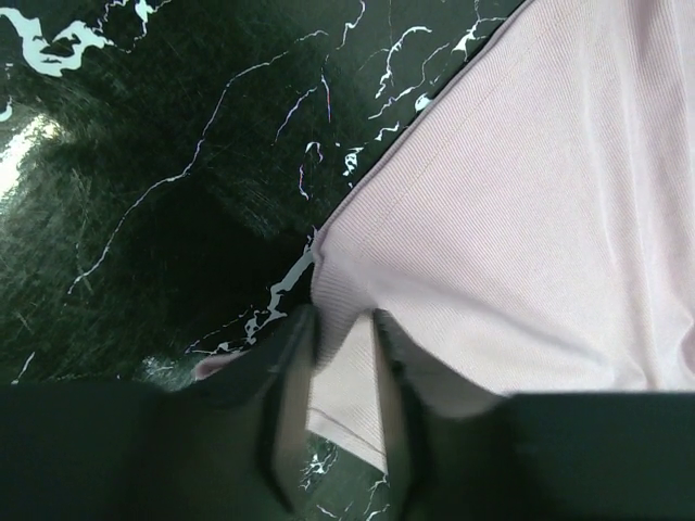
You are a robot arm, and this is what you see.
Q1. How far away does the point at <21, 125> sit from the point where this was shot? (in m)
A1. 0.123 m

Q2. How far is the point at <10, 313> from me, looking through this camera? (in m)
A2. 0.131 m

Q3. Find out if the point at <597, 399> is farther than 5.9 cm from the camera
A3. nope

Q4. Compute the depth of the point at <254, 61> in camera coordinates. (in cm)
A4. 15.1 cm

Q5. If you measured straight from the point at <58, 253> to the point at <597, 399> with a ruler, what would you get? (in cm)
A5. 15.2 cm

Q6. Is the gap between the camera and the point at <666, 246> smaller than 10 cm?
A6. nope

